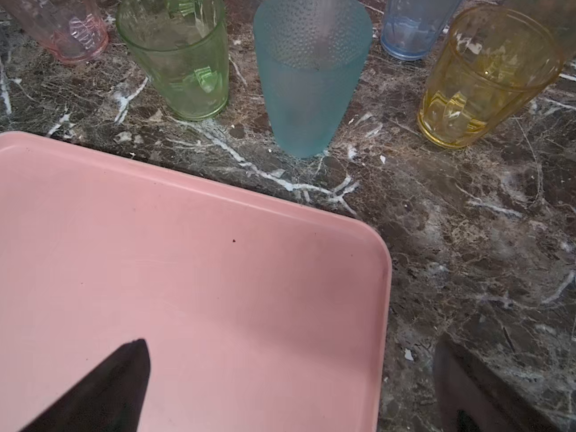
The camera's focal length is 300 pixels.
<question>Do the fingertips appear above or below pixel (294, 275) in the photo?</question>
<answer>The fingertips appear below pixel (294, 275) in the photo.</answer>
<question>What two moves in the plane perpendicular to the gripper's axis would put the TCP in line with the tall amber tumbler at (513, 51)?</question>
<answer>It's 19.5 centimetres to the right and 7.0 centimetres up in the gripper's frame.</answer>
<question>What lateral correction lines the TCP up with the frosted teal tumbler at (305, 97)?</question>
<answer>Looks like 1.5 centimetres to the right.</answer>
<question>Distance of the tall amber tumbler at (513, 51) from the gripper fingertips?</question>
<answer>Something like 29.7 centimetres.</answer>
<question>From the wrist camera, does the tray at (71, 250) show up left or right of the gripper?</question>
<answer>For the tray at (71, 250), it's left.</answer>
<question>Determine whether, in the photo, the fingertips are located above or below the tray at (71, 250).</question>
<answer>The fingertips appear below the tray at (71, 250) in the photo.</answer>
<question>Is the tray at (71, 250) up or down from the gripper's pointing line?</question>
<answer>For pointing at the tray at (71, 250), the required vertical shift in the tool frame is down.</answer>
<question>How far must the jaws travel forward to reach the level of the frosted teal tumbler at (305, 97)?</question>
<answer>Around 15.0 centimetres to go.</answer>
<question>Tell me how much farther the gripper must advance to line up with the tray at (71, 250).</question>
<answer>Something like 14.0 centimetres.</answer>
